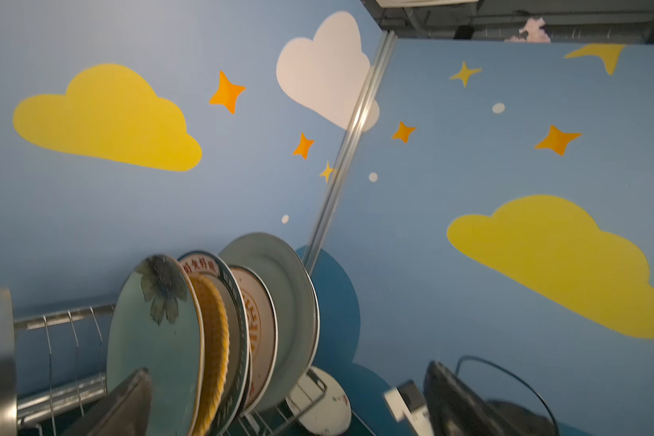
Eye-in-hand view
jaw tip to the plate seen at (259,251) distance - 12 inches
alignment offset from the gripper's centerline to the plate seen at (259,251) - left by 1 inch / down by 5 inches
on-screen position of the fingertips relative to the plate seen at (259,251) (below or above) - below
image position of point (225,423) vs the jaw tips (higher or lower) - lower
